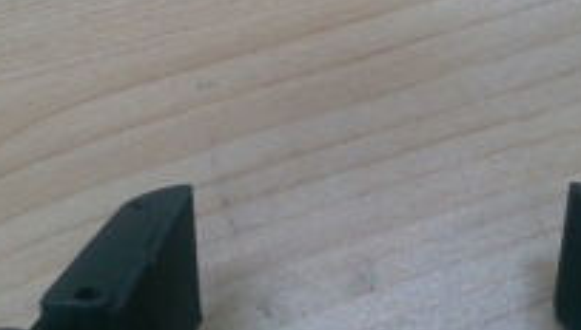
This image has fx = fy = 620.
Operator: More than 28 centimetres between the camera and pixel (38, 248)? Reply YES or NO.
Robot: NO
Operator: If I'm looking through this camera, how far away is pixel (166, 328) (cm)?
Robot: 8.3 centimetres
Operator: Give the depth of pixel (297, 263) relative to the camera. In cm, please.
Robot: 12.6 centimetres
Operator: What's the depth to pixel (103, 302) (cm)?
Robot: 6.7 centimetres
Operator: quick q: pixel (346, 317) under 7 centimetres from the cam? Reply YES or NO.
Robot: NO
